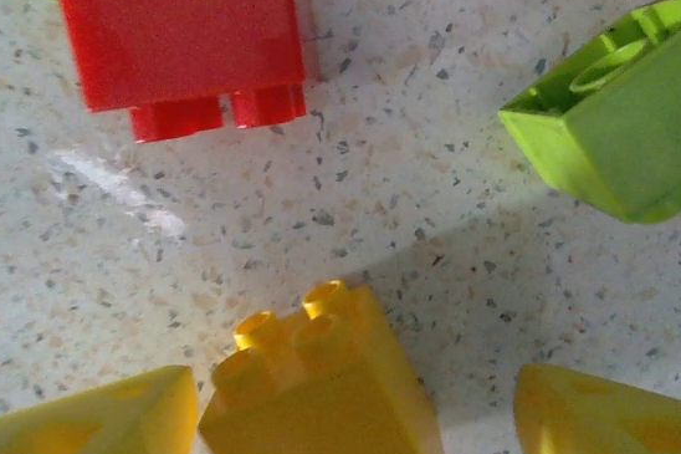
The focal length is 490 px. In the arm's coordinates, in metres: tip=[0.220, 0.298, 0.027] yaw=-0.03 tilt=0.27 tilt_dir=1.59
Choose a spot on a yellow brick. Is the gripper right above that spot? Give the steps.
Yellow brick: at (321, 417)
Spot straight below the gripper: (354, 389)
Error right in the picture ≈ -0.005 m
Error up in the picture ≈ 0.004 m
Picture right, in the arm's axes = (cos(yaw), sin(yaw)) = (cos(-0.03), sin(-0.03)) = (1.000, -0.030)
Picture up, in the arm's axes = (-sin(yaw), cos(yaw)) = (0.030, 1.000)
Move = error right × picture right + error up × picture up = -0.005 × (1.000, -0.030) + 0.004 × (0.030, 1.000) = (-0.005, 0.004) m
Goal = tip + move = (0.220, 0.298) + (-0.005, 0.004) = (0.215, 0.302) m
Distance to move = √((-0.005)² + 0.004²) = 0.006 m
Lined up (within 0.02 m)? 0.006 < 0.02, so yes
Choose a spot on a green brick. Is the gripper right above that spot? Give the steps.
Green brick: at (644, 131)
Spot straight below the gripper: (354, 389)
Error right in the picture ≈ 0.041 m
Error up in the picture ≈ 0.049 m
Picture right, in the arm's axes = (cos(yaw), sin(yaw)) = (cos(-0.03), sin(-0.03)) = (1.000, -0.030)
Picture up, in the arm's axes = (-sin(yaw), cos(yaw)) = (0.030, 1.000)
Move = error right × picture right + error up × picture up = 0.041 × (1.000, -0.030) + 0.049 × (0.030, 1.000) = (0.042, 0.048) m
Goal = tip + move = (0.220, 0.298) + (0.042, 0.048) = (0.262, 0.346) m
Distance to move = √(0.042² + 0.048²) = 0.064 m
Lined up (within 0.02 m)? 0.064 ≥ 0.02, so no
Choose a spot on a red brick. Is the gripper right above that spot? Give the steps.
Red brick: at (184, 23)
Spot straight below the gripper: (354, 389)
Error right in the picture ≈ -0.022 m
Error up in the picture ≈ 0.064 m
Picture right, in the arm's axes = (cos(yaw), sin(yaw)) = (cos(-0.03), sin(-0.03)) = (1.000, -0.030)
Picture up, in the arm's axes = (-sin(yaw), cos(yaw)) = (0.030, 1.000)
Move = error right × picture right + error up × picture up = -0.022 × (1.000, -0.030) + 0.064 × (0.030, 1.000) = (-0.020, 0.065) m
Goal = tip + move = (0.220, 0.298) + (-0.020, 0.065) = (0.200, 0.363) m
Distance to move = √((-0.020)² + 0.065²) = 0.068 m
Lined up (within 0.02 m)? 0.068 ≥ 0.02, so no
